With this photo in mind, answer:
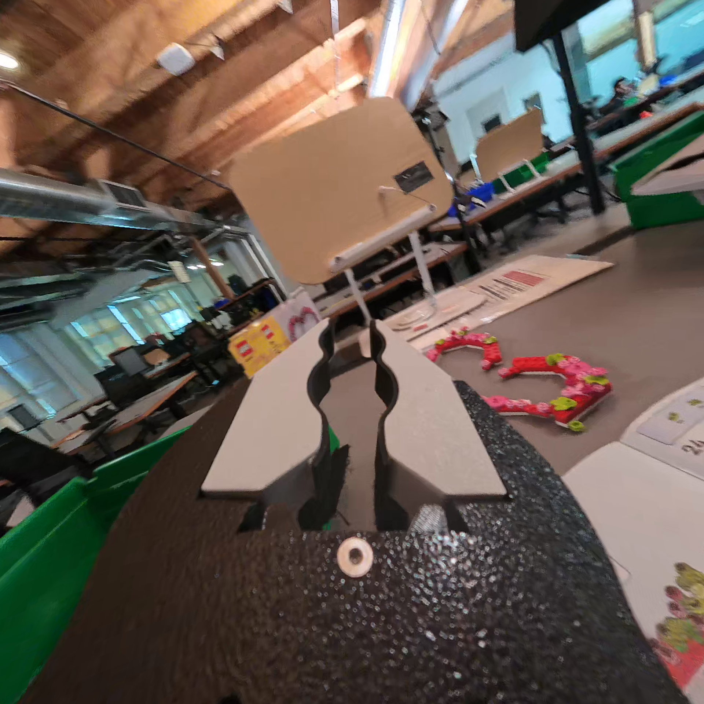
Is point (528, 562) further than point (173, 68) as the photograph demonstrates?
No

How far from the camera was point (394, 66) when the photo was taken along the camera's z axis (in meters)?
4.50

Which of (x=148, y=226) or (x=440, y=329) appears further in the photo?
(x=148, y=226)

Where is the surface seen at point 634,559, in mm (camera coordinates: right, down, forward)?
(129, 95, 135)

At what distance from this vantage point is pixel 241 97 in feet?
12.16

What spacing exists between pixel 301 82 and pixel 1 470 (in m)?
5.88

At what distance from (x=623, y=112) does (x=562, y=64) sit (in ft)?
18.36

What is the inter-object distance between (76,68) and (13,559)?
13.646ft

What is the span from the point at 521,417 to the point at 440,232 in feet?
7.42

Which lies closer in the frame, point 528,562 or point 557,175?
point 528,562

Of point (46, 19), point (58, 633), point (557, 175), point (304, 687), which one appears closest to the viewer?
point (304, 687)

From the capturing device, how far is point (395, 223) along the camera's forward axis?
50.6cm

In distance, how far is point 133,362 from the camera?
131.36 inches

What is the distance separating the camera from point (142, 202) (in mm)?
3995

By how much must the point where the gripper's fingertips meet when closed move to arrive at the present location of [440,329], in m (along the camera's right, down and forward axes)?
(0.142, -0.022, 0.321)

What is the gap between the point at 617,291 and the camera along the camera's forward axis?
0.33 meters

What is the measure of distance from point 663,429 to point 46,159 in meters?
5.65

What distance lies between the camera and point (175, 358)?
4714 mm

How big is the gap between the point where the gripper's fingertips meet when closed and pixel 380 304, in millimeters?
1742

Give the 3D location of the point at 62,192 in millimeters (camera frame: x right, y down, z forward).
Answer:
(-2888, -1588, 2943)

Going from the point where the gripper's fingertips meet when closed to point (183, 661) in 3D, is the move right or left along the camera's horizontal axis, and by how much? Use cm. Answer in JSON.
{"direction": "left", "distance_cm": 2.3}

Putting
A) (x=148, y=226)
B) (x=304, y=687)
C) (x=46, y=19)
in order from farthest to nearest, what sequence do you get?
1. (x=148, y=226)
2. (x=46, y=19)
3. (x=304, y=687)

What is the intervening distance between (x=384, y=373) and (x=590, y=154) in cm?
75.7

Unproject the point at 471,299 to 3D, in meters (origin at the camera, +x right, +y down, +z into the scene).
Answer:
(0.208, -0.092, 0.513)

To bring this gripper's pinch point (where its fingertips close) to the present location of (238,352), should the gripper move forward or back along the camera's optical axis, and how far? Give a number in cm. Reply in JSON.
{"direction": "forward", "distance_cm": 25.5}

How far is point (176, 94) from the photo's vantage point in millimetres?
3649

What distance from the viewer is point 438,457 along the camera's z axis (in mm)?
71
